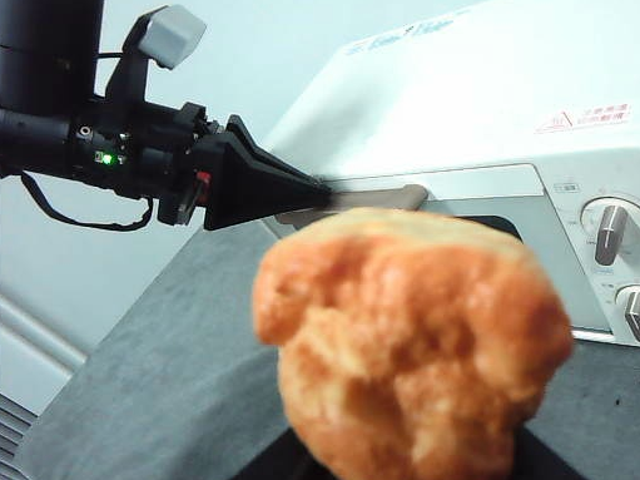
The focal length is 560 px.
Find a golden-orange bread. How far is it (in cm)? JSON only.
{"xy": [412, 362], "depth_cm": 7.7}
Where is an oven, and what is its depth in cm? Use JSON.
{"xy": [595, 88], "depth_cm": 31.1}
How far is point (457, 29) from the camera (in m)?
0.465
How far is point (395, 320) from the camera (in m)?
0.075
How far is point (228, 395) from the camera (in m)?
0.638
